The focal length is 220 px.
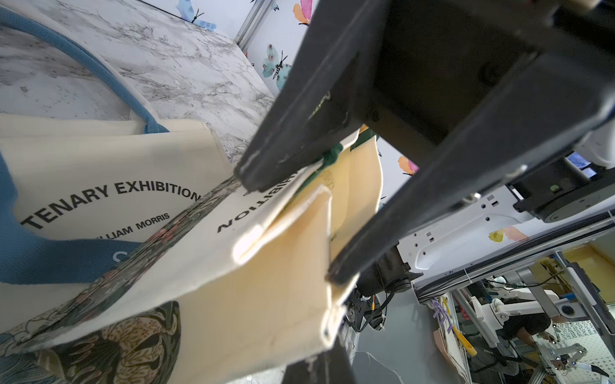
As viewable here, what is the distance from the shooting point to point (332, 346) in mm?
66

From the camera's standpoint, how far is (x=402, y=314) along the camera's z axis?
23.95 inches

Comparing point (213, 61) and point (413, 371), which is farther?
point (213, 61)

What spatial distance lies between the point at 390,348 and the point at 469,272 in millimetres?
359

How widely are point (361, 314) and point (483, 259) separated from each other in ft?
1.485

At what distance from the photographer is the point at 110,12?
41.7 cm

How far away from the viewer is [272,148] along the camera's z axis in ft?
0.240

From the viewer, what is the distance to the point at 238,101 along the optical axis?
22.39 inches

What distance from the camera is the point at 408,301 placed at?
2.215 feet

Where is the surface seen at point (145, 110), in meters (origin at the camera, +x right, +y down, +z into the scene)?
(-0.227, -0.107, 0.321)

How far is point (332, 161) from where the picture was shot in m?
0.106

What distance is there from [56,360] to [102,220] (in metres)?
0.116

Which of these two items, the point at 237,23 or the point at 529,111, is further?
the point at 237,23

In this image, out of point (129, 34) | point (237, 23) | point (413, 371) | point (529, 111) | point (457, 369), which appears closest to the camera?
point (529, 111)

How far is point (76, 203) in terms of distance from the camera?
0.227 meters

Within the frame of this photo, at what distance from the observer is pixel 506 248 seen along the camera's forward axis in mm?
606

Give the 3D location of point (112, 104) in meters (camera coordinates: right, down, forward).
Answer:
(-0.277, -0.117, 0.327)

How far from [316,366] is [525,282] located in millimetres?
861

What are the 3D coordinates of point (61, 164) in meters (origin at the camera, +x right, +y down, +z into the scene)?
(-0.246, -0.026, 0.230)

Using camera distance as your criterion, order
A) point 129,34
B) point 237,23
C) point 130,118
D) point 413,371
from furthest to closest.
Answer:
1. point 237,23
2. point 413,371
3. point 129,34
4. point 130,118

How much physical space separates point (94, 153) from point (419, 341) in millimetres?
774

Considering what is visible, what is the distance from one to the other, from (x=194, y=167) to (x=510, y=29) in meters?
0.366
